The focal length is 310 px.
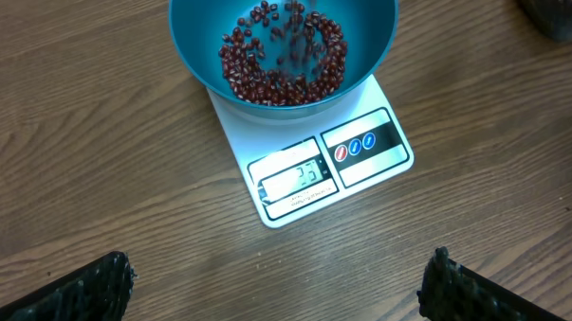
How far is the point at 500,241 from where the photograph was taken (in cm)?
28.1

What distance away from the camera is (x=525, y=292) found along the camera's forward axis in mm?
270

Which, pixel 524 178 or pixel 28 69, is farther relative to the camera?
pixel 28 69

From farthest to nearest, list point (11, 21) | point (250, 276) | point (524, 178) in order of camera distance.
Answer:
point (11, 21), point (524, 178), point (250, 276)

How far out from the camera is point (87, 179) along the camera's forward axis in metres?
0.30

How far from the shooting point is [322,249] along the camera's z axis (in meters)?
0.28

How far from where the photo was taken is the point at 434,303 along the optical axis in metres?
0.09

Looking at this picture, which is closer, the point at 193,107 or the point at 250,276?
the point at 250,276

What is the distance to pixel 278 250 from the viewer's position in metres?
0.28

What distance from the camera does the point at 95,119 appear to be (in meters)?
0.31

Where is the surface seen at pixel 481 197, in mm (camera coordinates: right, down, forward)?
(184, 35, 291)

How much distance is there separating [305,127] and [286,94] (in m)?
0.04

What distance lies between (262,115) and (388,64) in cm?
17.1

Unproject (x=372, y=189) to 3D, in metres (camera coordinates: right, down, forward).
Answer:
(0.082, 0.028, 0.293)

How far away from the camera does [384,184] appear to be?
0.29 m

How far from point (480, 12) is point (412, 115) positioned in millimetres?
150

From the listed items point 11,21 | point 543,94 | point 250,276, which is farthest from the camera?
point 11,21

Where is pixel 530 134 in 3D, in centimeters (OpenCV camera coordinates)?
(24.2, -2.5, 30.5)

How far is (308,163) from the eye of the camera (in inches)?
11.03

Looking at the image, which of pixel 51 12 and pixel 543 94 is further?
pixel 51 12

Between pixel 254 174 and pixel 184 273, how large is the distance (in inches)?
4.30

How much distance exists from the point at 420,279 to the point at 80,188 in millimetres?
329

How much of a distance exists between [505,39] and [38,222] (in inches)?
20.07
